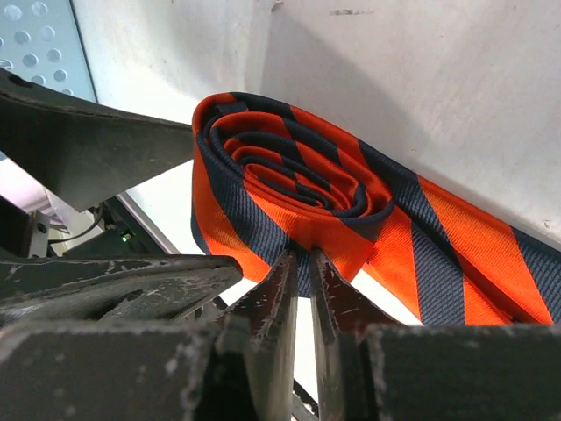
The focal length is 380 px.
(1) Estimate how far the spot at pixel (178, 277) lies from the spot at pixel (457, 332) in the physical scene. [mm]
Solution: 109 millimeters
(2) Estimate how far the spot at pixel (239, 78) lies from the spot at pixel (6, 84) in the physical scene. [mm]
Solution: 95 millimeters
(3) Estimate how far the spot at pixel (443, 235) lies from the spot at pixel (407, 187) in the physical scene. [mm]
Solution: 21 millimeters
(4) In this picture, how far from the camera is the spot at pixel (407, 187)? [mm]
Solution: 135 millimeters
